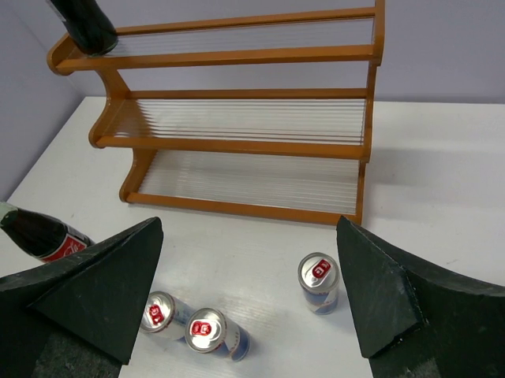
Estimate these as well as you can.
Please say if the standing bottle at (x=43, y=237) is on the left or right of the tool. left
